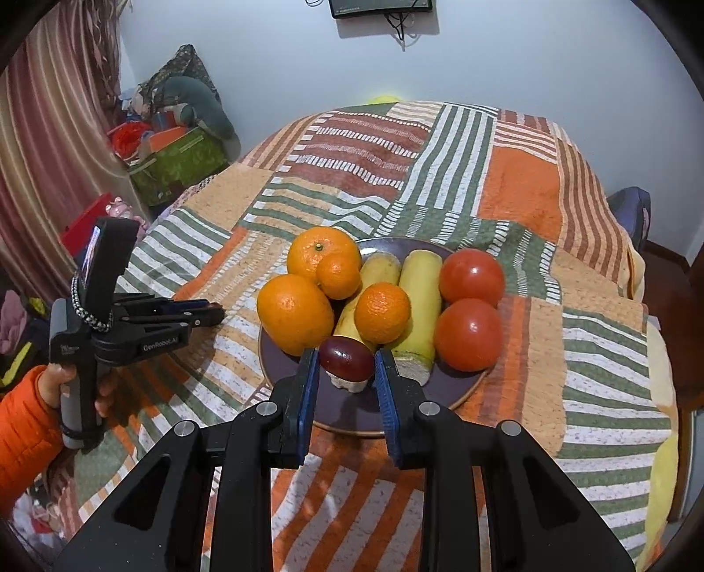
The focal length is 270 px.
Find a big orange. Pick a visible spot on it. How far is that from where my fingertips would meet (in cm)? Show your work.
Where the fingertips would meet: at (345, 366), depth ~ 12.9 cm
Big orange: at (313, 243), depth ~ 22.5 cm
Forward = object depth - fingertip depth = 22.5 - 12.9 = 9.6 cm
Right of the fingertips ~ -2.6 cm
Down from the fingertips ~ -7.7 cm
Total distance = sqrt(forward**2 + right**2 + down**2) = sqrt(9.6**2 + (-2.6)**2 + (-7.7)**2) = 12.6 cm
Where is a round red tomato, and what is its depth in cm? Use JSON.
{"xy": [470, 273], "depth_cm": 17.2}
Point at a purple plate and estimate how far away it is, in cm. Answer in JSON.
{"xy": [341, 412], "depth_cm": 16.7}
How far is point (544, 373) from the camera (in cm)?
15.0
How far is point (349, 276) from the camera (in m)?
0.189
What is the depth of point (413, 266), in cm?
21.1
